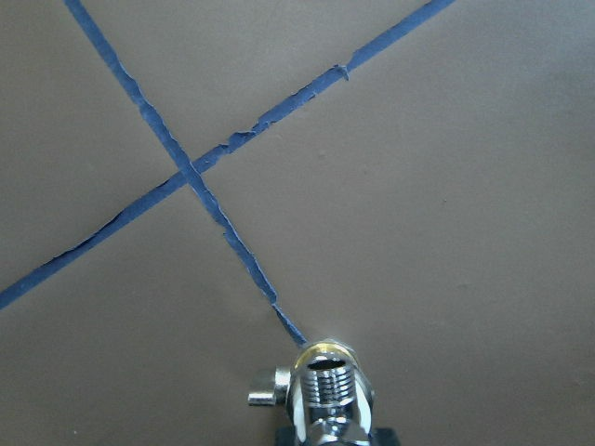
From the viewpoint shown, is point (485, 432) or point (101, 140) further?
point (101, 140)

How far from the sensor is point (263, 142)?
0.965 feet

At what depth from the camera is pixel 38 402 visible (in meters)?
0.28

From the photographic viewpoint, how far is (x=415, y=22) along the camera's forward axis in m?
0.30

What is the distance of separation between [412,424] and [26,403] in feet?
0.83

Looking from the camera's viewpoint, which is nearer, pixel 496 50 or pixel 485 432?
pixel 485 432

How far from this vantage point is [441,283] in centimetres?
28.2

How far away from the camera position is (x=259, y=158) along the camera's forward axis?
29.3 cm

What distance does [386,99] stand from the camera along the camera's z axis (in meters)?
0.29

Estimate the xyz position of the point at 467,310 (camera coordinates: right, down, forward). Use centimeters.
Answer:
(11.0, 5.8, 28.0)

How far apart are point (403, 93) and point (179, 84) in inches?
6.10

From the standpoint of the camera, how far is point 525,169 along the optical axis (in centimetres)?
28.7

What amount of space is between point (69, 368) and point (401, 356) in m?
0.22

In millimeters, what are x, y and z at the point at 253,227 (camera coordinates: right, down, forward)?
(-30, 4, 289)

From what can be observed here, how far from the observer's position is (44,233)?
0.959ft

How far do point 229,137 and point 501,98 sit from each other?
0.615ft
